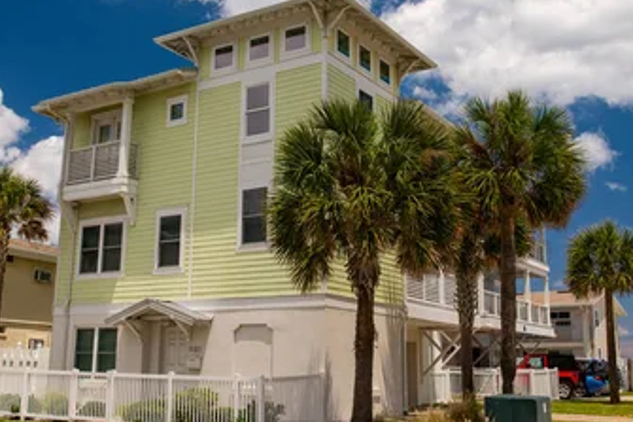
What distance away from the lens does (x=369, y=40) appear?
23868 mm

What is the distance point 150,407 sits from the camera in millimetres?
19077

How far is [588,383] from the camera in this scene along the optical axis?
35959 millimetres

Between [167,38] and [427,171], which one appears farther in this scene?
[167,38]

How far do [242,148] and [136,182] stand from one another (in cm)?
412

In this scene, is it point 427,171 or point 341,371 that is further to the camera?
point 341,371

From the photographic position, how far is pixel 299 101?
2179cm

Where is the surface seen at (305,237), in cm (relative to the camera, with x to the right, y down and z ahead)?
(-25, 55, 1688)

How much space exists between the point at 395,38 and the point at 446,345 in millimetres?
11416

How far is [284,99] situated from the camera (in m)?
22.1

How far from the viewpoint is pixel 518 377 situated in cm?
2605

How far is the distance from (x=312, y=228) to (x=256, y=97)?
7.45 meters

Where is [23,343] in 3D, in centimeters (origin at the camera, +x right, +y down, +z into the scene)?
(-1222, 550, 3280)

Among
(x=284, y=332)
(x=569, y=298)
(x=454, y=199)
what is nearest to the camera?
(x=454, y=199)

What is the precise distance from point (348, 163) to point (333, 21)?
6.10m

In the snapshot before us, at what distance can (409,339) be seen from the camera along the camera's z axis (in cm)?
2685

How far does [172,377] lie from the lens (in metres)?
18.7

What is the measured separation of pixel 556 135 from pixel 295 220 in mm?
8462

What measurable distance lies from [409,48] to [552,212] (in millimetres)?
7027

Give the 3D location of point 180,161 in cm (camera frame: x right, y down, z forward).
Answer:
(-418, -152, 2395)

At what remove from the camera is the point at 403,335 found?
2463cm

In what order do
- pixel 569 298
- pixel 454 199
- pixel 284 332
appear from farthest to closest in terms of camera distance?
pixel 569 298 → pixel 284 332 → pixel 454 199

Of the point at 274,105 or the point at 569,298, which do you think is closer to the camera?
the point at 274,105
